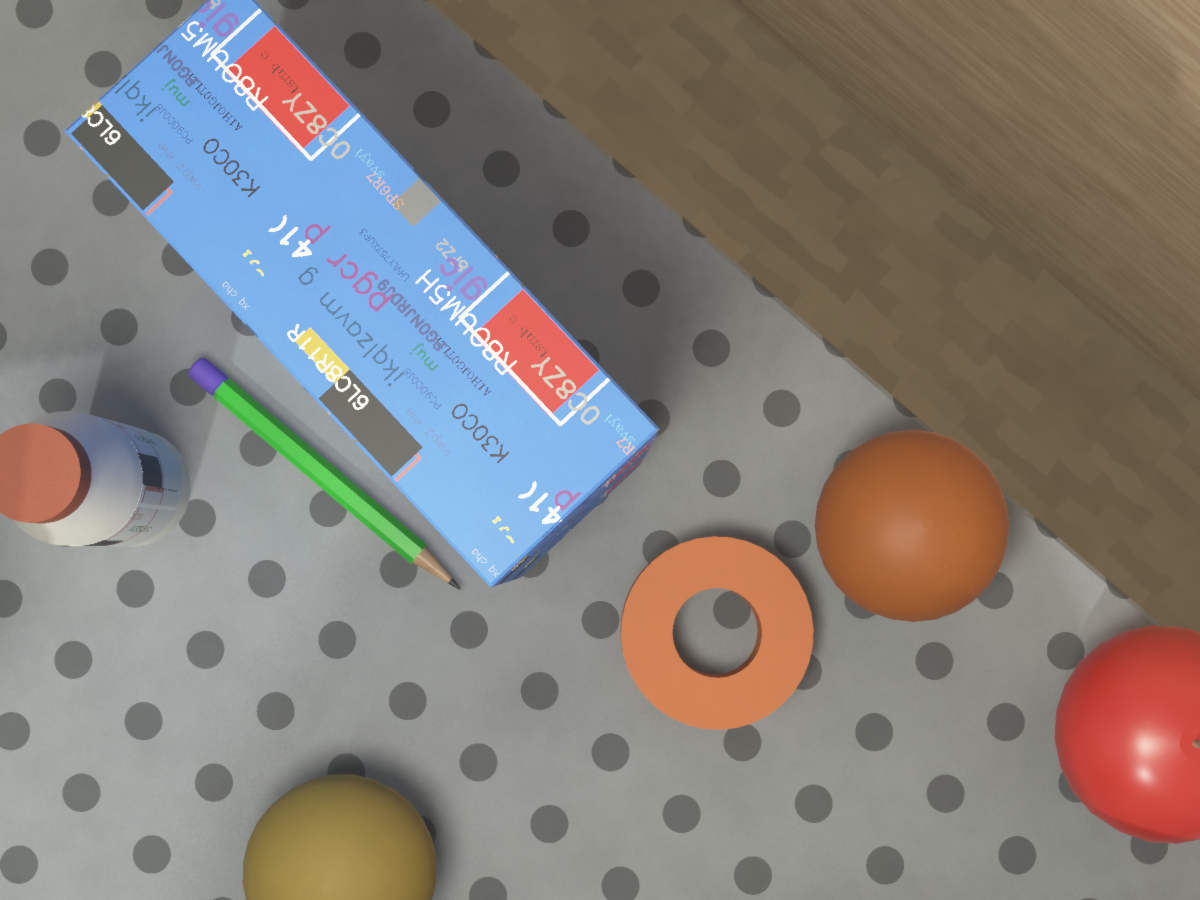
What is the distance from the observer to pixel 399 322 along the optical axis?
501 millimetres

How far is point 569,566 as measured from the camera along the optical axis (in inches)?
27.63

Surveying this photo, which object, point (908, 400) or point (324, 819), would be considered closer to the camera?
point (324, 819)

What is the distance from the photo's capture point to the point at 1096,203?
1.180 meters

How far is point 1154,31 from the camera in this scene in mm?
920

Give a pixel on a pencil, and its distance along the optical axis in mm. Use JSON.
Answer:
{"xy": [317, 468], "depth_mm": 695}

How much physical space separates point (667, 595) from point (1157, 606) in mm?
778

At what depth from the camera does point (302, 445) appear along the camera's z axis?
27.44 inches

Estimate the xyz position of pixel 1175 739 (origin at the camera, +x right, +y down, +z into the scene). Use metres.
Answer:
(0.190, 0.096, 0.631)

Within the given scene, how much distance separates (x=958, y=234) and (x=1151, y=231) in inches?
9.35

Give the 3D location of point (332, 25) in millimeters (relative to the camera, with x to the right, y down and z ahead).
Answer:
(-100, -158, 713)

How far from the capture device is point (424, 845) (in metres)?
0.653

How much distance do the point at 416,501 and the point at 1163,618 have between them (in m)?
0.979

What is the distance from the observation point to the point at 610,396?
0.501 m

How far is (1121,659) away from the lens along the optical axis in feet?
2.130

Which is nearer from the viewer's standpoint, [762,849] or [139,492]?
[139,492]

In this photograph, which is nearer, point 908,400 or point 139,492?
point 139,492

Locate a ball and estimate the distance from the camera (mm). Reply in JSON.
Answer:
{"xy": [912, 525], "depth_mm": 636}

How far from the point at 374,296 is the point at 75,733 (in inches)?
10.91
